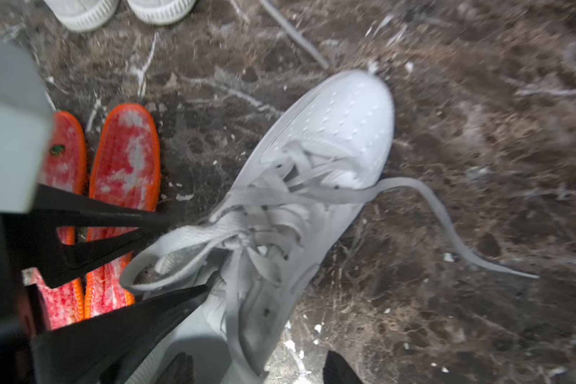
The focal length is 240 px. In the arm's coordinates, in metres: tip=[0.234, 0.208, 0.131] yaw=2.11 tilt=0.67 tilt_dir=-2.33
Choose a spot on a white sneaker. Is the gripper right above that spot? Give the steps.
White sneaker: pixel (306, 183)
Where the gripper would land: (269, 342)
Offset right in the image ≈ 0.021 m
Offset up in the image ≈ 0.080 m
Image right, in the arm's axes = (cos(yaw), sin(yaw)) = (cos(2.11), sin(2.11)) = (-0.513, 0.858)
Image up, in the arm's axes = (-sin(yaw), cos(yaw)) = (-0.858, -0.513)
Move = offset right × image right + offset up × image up = 0.021 × (-0.513, 0.858) + 0.080 × (-0.858, -0.513) = (-0.079, -0.023) m
Goal = tip + move = (0.234, 0.208) + (-0.079, -0.023) = (0.155, 0.185) m
Length of the move = √((-0.079)² + (-0.023)²) = 0.082 m
Lined up (within 0.02 m)? 0.082 ≥ 0.02, so no
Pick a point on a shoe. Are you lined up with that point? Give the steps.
Shoe: pixel (82, 15)
Where the gripper would land: (269, 342)
Offset right in the image ≈ -0.215 m
Offset up in the image ≈ 0.289 m
Image right, in the arm's axes = (cos(yaw), sin(yaw)) = (cos(2.11), sin(2.11)) = (-0.513, 0.858)
Image up, in the arm's axes = (-sin(yaw), cos(yaw)) = (-0.858, -0.513)
Move = offset right × image right + offset up × image up = -0.215 × (-0.513, 0.858) + 0.289 × (-0.858, -0.513) = (-0.138, -0.333) m
Goal = tip + move = (0.234, 0.208) + (-0.138, -0.333) = (0.096, -0.125) m
Length of the move = √((-0.138)² + (-0.333)²) = 0.360 m
Lined up (within 0.02 m)? 0.360 ≥ 0.02, so no
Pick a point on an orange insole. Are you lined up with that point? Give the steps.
Orange insole: pixel (125, 174)
Where the gripper would land: (269, 342)
Offset right in the image ≈ -0.158 m
Offset up in the image ≈ 0.121 m
Image right, in the arm's axes = (cos(yaw), sin(yaw)) = (cos(2.11), sin(2.11)) = (-0.513, 0.858)
Image up, in the arm's axes = (-sin(yaw), cos(yaw)) = (-0.858, -0.513)
Move = offset right × image right + offset up × image up = -0.158 × (-0.513, 0.858) + 0.121 × (-0.858, -0.513) = (-0.023, -0.198) m
Goal = tip + move = (0.234, 0.208) + (-0.023, -0.198) = (0.211, 0.010) m
Length of the move = √((-0.023)² + (-0.198)²) = 0.199 m
Lined up (within 0.02 m)? 0.199 ≥ 0.02, so no
